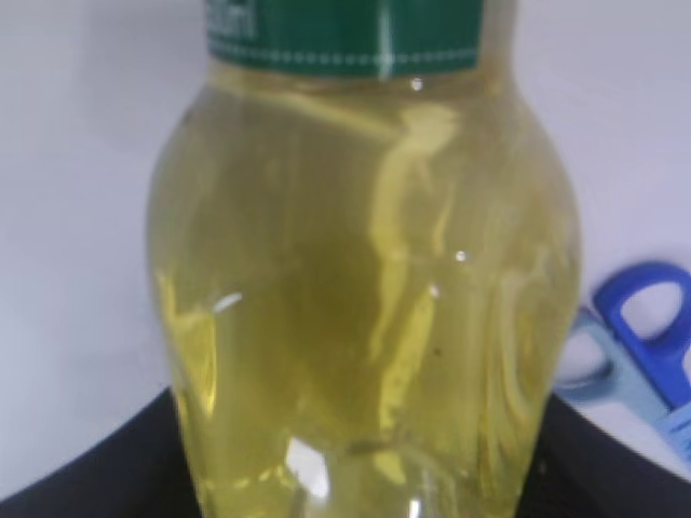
How far into the scene is pixel column 192, row 112, counting from the camera (inches)? No need to be exact.
Answer: Around 4 in
Find out if pixel column 51, row 313 is farther than 8 in from the camera
Answer: No
hey which is further back, pixel column 629, row 358 or pixel column 138, row 106
Answer: Pixel column 629, row 358
Depth reading at pixel column 529, row 178 (inches)? No need to be exact.
Answer: Around 5 in
Can you tell how far pixel column 622, row 23 is from the camera (inches)? No need to be exact.
Answer: Around 4 in
What distance separates pixel column 138, row 106 from pixel column 622, row 23 (inches)? No need to be exact.
Answer: Around 4 in
Find the real distance, not the image one, between pixel column 529, row 178 and pixel column 192, row 112. Measure in inches. No need to be exact.
Answer: Around 3 in
